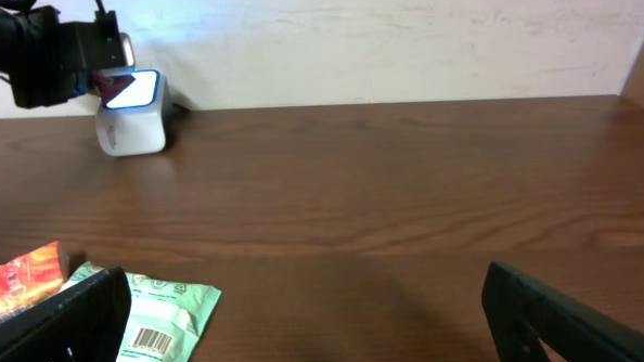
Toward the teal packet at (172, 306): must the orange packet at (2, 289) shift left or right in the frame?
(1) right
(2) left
(1) right
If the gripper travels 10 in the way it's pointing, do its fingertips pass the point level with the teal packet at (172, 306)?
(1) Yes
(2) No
(1) Yes
